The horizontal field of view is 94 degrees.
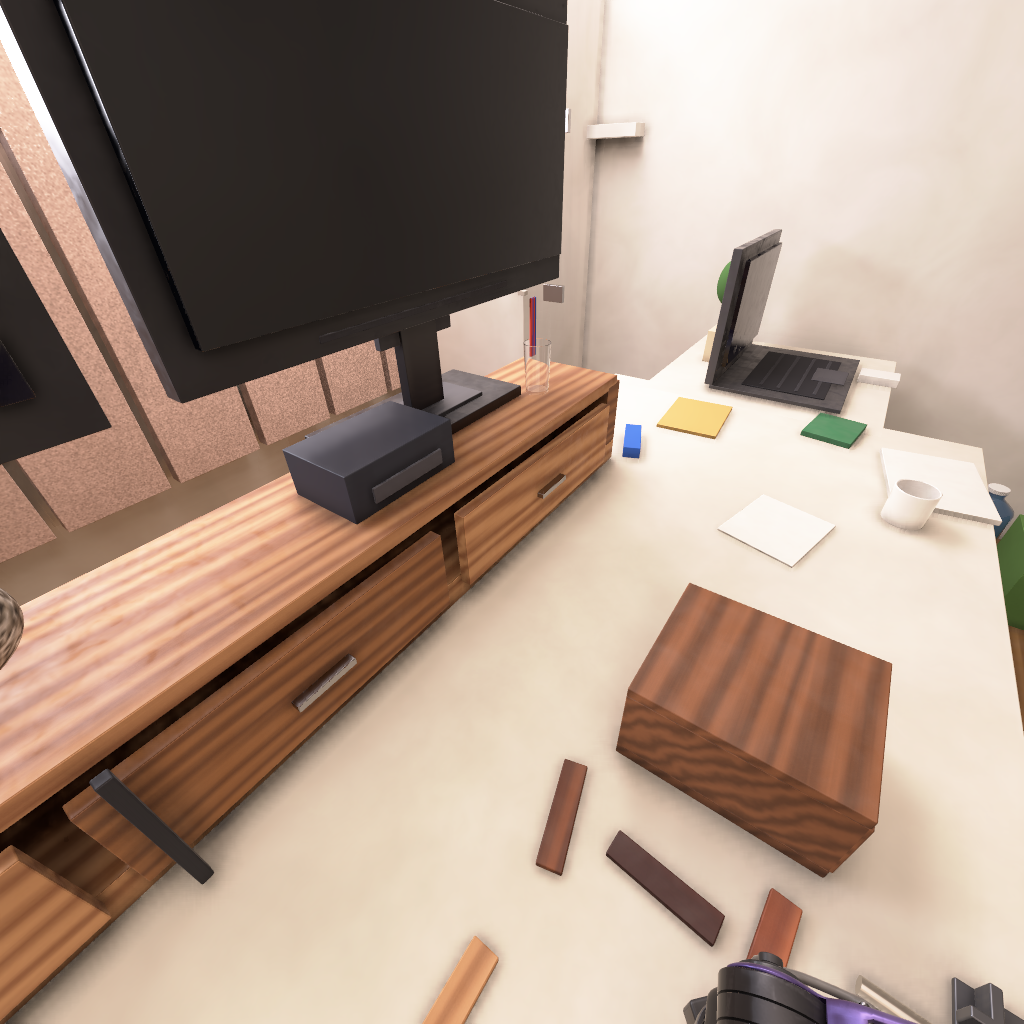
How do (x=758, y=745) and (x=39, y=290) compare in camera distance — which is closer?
(x=758, y=745)

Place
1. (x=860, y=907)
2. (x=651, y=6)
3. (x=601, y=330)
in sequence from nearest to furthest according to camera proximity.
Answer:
(x=860, y=907)
(x=651, y=6)
(x=601, y=330)

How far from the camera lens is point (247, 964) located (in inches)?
21.30

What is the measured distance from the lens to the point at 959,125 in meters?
1.700

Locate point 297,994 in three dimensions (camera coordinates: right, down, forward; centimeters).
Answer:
(-23.3, 52.3, 52.0)

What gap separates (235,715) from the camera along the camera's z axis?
59.4 cm

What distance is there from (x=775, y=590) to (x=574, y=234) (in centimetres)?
221.4

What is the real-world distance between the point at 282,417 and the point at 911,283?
9.412ft

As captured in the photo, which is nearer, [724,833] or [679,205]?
[724,833]

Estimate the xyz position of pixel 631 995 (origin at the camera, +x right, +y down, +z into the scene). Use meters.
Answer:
(0.128, 0.518, 0.514)

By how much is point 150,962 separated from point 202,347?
0.720m

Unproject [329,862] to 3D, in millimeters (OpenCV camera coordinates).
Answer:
(-235, 452, 619)

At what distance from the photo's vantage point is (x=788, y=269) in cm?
218.7

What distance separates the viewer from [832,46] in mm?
1781

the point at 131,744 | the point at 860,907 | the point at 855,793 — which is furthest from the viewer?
the point at 131,744

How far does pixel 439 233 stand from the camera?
2.783ft

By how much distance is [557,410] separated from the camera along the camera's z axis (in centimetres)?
110.6

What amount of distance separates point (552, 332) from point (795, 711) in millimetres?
2382

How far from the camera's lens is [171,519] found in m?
2.264

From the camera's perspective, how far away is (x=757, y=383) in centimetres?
181.3

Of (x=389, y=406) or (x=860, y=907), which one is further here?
(x=389, y=406)

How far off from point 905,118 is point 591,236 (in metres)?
1.328

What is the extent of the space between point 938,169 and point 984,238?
31.0cm
